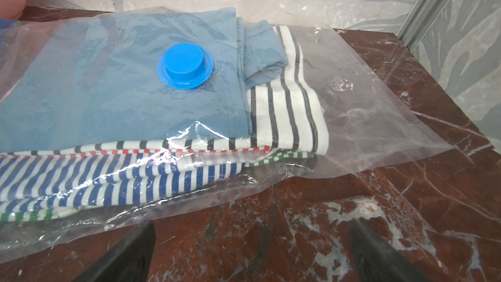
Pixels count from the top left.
### The gripper should point straight at the folded blue garment at (98, 86). How far must it move in each in-plane direction? I need it in mm. Roughly is fine.
left 148 and up 28

### Tell me how much farther the gripper must advance to line up with the folded blue garment at (98, 86). I need it in mm. Roughly is fine. Number only.
117

### The vacuum bag at (353, 111) within 150mm of the fingers' ends? (yes/no)
No.

